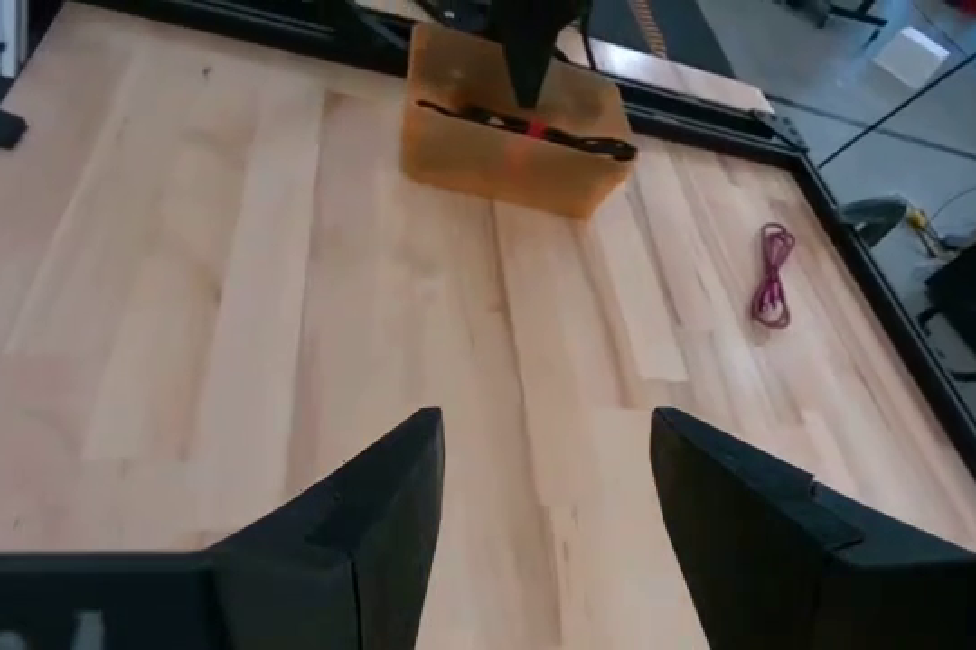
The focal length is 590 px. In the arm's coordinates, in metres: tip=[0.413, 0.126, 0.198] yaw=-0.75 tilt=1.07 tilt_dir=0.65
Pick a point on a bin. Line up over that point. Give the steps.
Bin: pixel (514, 141)
Going straight down, the gripper lands at: (385, 649)
Gap right in the image ≈ 0.042 m
Gap up in the image ≈ 0.320 m
Image right, in the arm's axes = (cos(yaw), sin(yaw)) = (cos(-0.75), sin(-0.75)) = (0.732, -0.682)
Image up, in the arm's axes = (-sin(yaw), cos(yaw)) = (0.682, 0.732)
Move = gap right × image right + gap up × image up = 0.042 × (0.732, -0.682) + 0.320 × (0.682, 0.732) = (0.249, 0.206) m
Target = tip + move = (0.413, 0.126) + (0.249, 0.206) = (0.662, 0.332) m
Distance to move = √(0.249² + 0.206²) = 0.323 m
Already lined up (within 0.02 m)? 0.323 ≥ 0.02, so no
